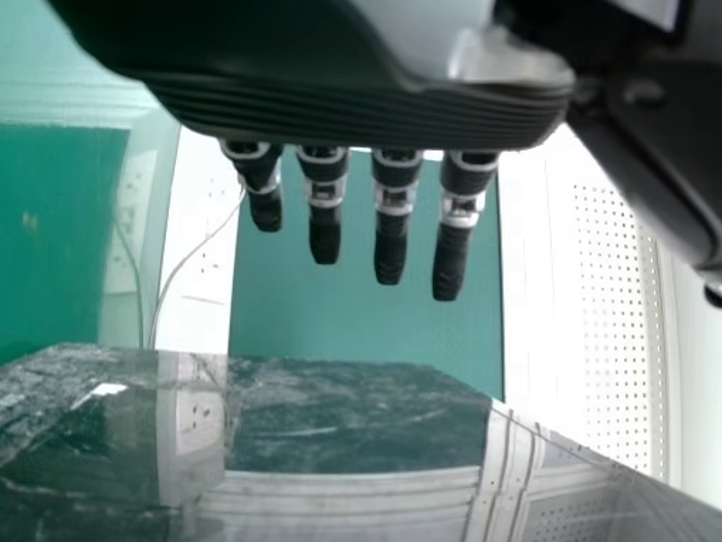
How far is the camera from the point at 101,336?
47.2 cm

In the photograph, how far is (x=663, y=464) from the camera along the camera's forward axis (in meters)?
0.901

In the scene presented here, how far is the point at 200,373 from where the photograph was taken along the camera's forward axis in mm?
284

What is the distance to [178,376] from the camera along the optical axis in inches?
10.66
